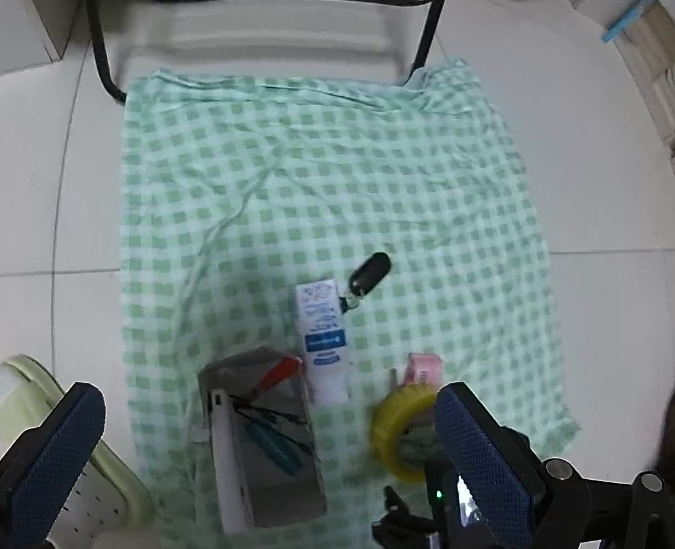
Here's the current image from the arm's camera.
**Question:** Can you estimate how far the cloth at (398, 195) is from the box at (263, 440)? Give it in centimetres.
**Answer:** approximately 34.6 cm

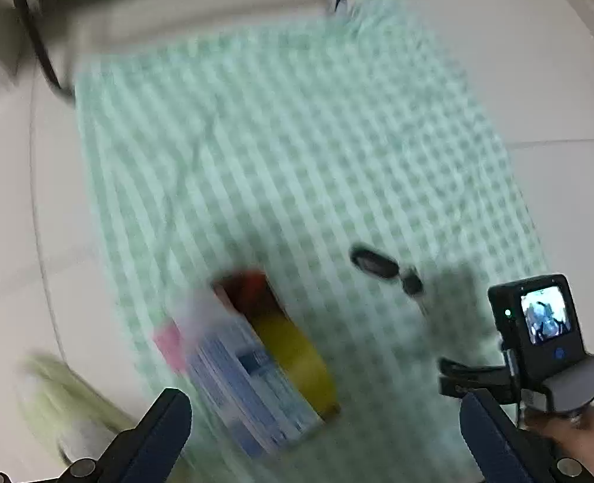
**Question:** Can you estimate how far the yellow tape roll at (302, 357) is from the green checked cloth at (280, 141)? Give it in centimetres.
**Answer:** approximately 28.3 cm

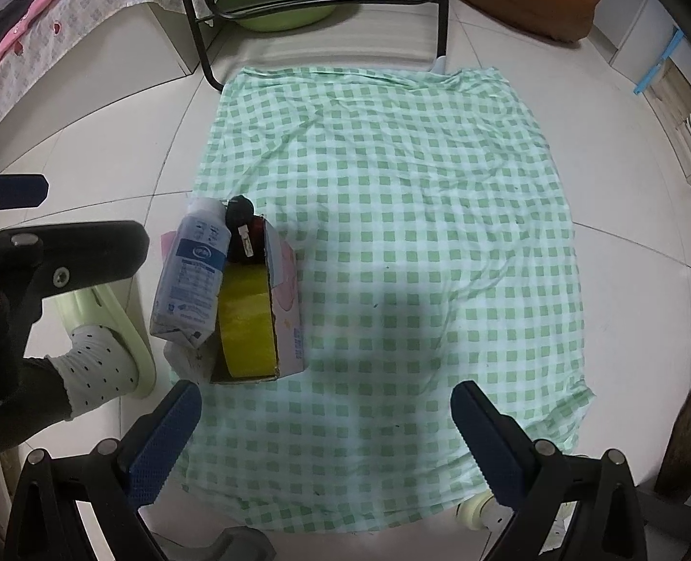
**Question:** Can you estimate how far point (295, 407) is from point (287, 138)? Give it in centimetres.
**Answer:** approximately 39.4 cm

